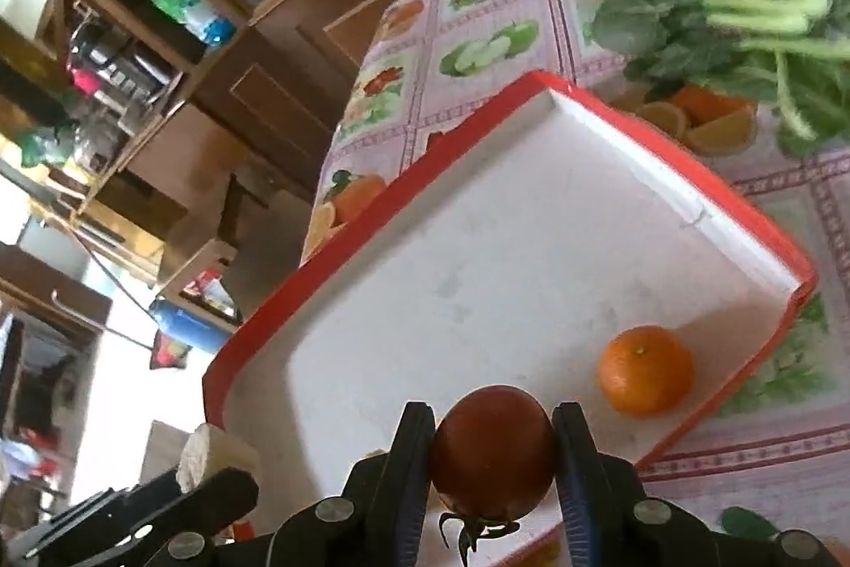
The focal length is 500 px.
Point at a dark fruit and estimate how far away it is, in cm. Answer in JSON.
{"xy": [492, 459], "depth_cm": 10.2}
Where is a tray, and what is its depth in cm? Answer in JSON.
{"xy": [551, 226], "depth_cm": 24.9}
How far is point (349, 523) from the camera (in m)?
0.07
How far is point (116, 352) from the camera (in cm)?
229.8
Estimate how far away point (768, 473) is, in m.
0.16
